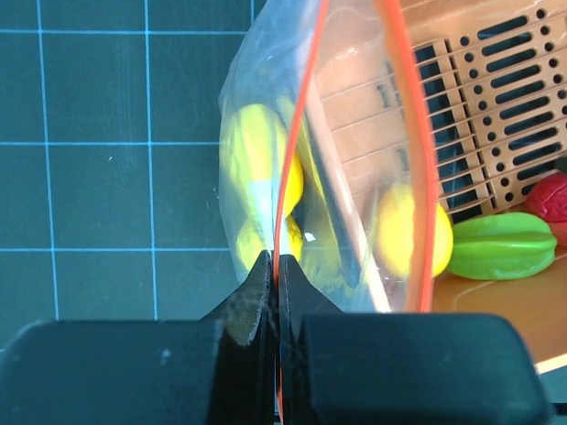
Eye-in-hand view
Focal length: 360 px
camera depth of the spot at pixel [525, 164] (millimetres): 353
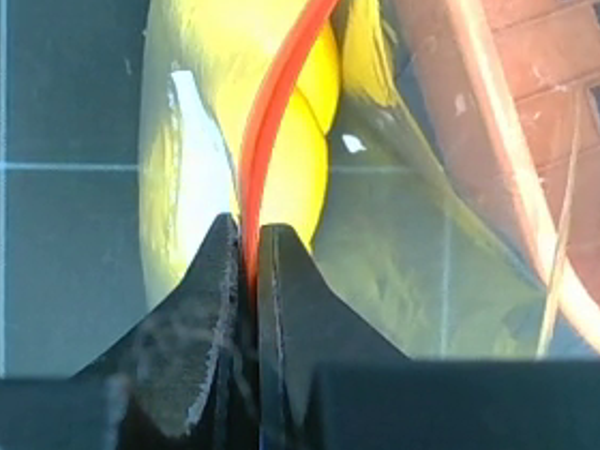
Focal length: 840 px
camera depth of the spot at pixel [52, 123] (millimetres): 379
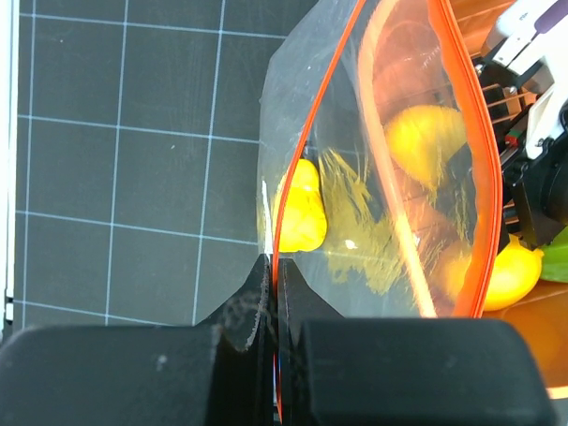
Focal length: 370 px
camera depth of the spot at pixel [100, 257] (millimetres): 416
